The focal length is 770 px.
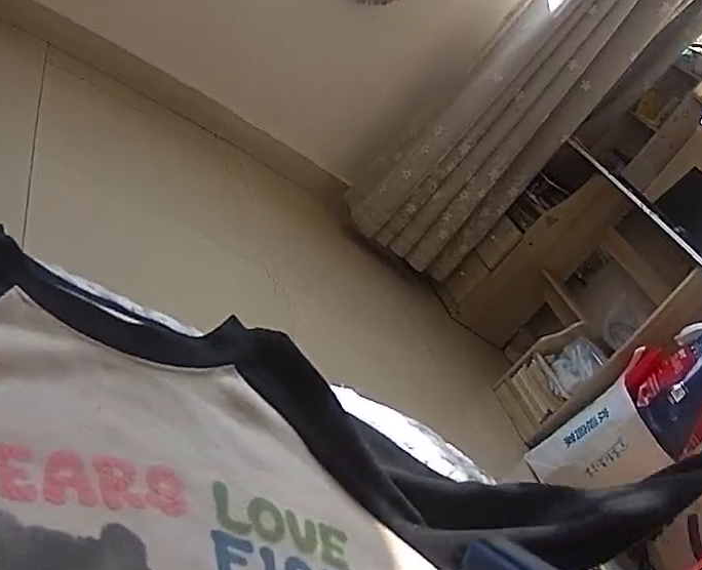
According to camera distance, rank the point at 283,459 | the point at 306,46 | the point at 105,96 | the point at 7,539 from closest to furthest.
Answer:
the point at 7,539
the point at 283,459
the point at 105,96
the point at 306,46

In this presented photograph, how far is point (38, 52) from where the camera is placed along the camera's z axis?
1.883 metres

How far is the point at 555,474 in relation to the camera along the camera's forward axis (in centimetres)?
192.6

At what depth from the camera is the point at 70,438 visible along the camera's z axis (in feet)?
0.935

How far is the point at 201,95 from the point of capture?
2.256 m

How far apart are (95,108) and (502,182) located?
4.230 ft

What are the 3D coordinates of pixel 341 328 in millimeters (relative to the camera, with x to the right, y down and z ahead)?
(-23, 103, 1820)

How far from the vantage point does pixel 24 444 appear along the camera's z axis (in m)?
0.265

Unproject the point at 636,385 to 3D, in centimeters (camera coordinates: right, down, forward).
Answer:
(73.7, 24.0, 185.4)

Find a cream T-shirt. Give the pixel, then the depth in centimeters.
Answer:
[121,417], 31.5 centimeters

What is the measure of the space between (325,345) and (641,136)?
163.9 cm

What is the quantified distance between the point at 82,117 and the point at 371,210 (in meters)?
0.990

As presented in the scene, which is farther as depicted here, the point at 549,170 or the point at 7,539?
the point at 549,170

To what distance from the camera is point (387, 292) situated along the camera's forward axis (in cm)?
225.8

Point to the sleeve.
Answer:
[562, 510]

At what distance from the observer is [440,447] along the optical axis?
1.790ft

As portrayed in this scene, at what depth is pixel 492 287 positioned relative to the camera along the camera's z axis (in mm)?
2528

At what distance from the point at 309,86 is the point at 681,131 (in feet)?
4.420

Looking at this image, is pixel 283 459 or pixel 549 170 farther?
pixel 549 170
